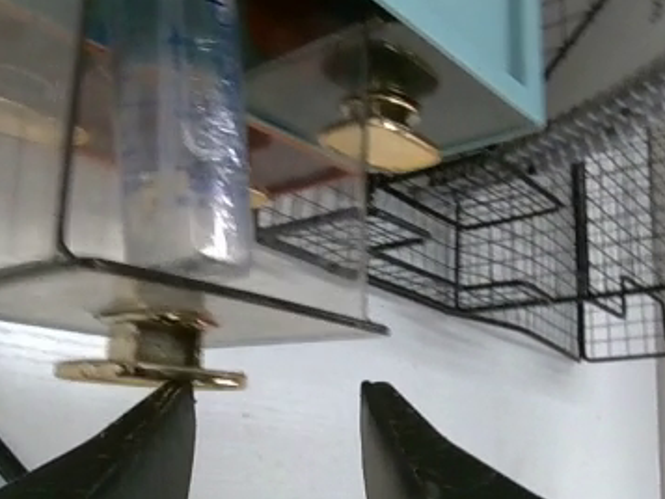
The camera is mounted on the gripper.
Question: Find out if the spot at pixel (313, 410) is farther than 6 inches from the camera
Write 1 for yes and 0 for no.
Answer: 1

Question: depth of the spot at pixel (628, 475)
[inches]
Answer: Roughly 27.3 inches from the viewpoint.

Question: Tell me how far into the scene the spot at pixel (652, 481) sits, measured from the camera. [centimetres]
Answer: 75.2 centimetres.

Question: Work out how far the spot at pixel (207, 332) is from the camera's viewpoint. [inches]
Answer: Close to 6.0 inches.

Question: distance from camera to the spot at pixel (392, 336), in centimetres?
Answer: It's roughly 41.6 centimetres from the lens.

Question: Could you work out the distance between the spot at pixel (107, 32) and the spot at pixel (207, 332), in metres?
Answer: The distance is about 0.084 metres.

